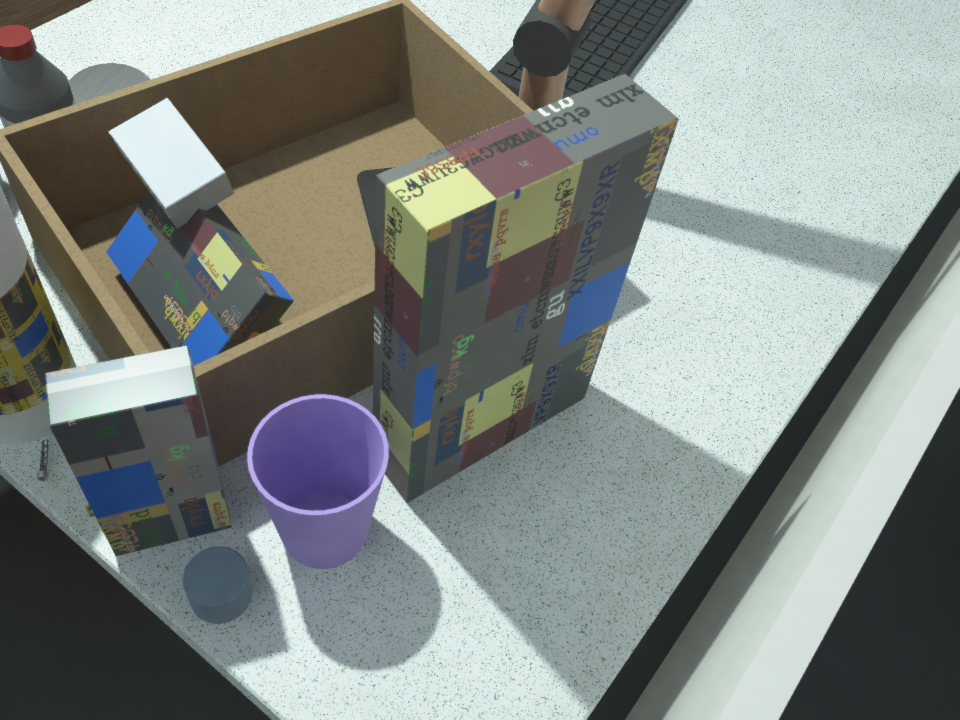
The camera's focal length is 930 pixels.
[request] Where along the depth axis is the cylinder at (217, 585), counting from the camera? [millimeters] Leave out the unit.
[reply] 623
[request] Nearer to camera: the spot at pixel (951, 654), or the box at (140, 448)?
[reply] box at (140, 448)
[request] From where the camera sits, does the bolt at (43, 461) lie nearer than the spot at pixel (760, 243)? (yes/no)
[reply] yes
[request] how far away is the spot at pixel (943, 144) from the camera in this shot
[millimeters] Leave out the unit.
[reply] 1046
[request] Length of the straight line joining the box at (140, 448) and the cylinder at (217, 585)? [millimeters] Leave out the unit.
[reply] 116
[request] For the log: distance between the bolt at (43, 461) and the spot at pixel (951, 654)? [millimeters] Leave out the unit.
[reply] 1304
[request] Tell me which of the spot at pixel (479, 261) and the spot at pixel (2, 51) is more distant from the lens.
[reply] spot at pixel (2, 51)
